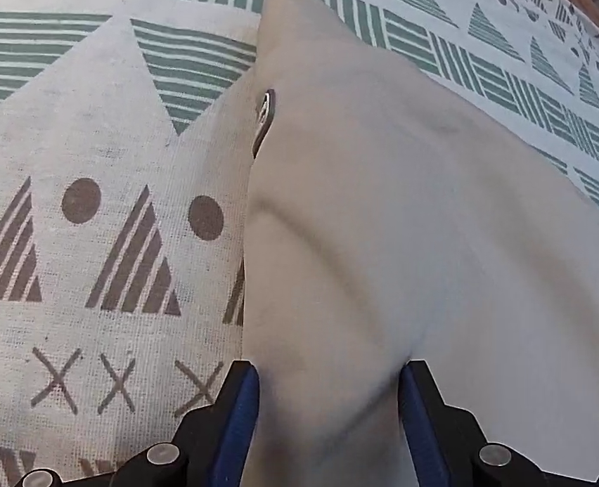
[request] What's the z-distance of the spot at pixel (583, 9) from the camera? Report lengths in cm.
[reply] around 59 centimetres
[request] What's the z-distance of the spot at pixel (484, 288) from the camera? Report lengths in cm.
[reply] around 15 centimetres
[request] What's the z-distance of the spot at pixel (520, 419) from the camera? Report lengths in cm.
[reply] around 14 centimetres
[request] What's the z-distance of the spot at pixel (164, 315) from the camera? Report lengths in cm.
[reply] around 13 centimetres
